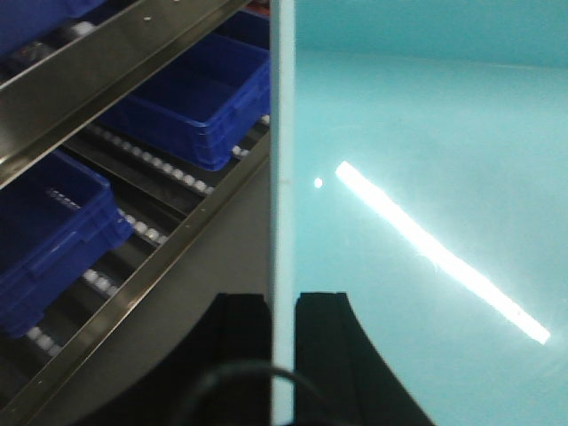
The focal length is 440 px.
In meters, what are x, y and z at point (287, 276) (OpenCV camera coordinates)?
(0.003, 0.019, 0.102)

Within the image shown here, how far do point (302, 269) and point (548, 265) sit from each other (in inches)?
4.51

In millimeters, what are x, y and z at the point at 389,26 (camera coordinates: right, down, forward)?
(59, -86, 225)

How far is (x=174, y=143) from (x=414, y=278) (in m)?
0.89

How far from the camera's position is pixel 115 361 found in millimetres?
1055

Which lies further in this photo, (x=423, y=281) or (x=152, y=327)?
(x=152, y=327)

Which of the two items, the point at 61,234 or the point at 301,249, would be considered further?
the point at 61,234

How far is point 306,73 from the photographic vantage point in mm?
216

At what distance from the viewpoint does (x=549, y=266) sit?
0.665 feet

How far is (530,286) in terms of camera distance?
0.19 m

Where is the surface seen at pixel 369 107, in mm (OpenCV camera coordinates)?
(45, -41, 207)

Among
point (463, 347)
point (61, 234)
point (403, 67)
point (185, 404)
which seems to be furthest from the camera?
point (61, 234)

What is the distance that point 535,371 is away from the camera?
18.3cm

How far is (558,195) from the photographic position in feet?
0.71

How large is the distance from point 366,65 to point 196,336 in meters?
0.17

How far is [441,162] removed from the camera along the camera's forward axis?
0.20 m

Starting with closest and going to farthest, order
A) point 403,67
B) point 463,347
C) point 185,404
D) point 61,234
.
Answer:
point 185,404, point 463,347, point 403,67, point 61,234

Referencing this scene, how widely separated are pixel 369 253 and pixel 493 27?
146 millimetres

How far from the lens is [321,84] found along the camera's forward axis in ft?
0.71

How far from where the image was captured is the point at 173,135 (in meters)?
0.99

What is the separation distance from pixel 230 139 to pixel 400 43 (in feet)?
2.84

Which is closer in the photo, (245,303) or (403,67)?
(245,303)

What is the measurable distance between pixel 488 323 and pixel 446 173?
66 millimetres
